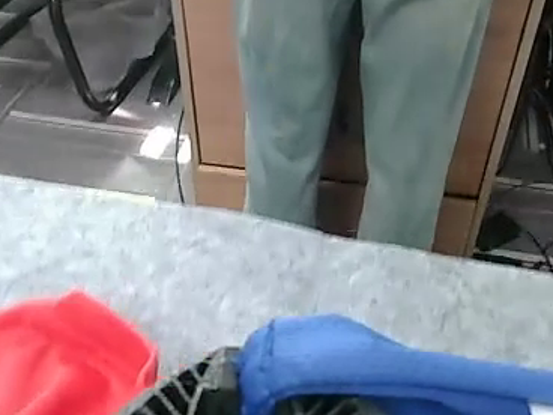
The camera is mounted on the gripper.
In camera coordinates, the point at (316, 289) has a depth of 38.6cm.
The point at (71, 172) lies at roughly 166.3cm from the camera.
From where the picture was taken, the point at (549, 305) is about 36.4cm away.
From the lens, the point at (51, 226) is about 43.8cm away.
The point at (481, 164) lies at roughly 118.1cm from the camera.
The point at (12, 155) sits 172.2cm from the camera.
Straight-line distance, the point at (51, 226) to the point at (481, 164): 90.0cm.
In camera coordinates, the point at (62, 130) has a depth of 179.9cm.
